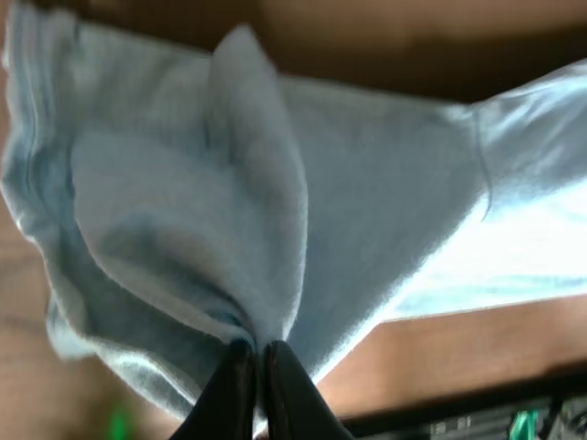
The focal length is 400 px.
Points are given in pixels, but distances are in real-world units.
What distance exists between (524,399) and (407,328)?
0.164 metres

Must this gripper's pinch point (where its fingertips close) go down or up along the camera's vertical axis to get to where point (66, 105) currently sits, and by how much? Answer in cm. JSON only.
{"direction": "up", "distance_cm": 9.1}

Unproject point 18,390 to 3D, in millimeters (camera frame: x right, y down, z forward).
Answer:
(-182, 114, 247)

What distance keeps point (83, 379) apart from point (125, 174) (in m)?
0.160

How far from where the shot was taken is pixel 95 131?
0.194m

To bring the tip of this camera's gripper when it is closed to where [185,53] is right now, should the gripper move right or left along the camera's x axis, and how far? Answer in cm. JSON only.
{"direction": "left", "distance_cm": 4.5}

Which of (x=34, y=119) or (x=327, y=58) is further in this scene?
(x=327, y=58)

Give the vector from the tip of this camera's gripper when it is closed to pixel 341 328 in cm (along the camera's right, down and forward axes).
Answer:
(3.8, 3.2, 14.9)

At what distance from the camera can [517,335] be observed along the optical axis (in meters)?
0.371

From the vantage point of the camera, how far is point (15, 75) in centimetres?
17.1

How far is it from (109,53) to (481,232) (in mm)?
260

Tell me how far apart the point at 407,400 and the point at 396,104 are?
0.266m

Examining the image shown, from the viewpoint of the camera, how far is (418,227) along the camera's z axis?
254mm

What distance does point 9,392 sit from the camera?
0.245 metres

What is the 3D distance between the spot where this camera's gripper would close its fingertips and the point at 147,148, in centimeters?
14.2

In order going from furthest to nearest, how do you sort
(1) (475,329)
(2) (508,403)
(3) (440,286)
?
1. (2) (508,403)
2. (1) (475,329)
3. (3) (440,286)

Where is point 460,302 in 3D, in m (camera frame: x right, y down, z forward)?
(0.132, 0.066, 0.327)

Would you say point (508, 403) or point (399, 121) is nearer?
point (399, 121)

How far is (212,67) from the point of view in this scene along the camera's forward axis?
0.199 meters

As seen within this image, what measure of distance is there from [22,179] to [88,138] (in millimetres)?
38

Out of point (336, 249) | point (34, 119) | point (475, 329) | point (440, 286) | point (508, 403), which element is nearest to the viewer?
point (34, 119)

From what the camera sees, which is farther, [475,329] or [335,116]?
[475,329]

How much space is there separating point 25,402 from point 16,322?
6.8 centimetres

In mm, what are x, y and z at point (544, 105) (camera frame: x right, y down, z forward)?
(161, -74, 268)

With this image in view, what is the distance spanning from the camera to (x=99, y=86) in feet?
0.621

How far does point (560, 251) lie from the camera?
33.2 cm

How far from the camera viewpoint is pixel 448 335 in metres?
0.343
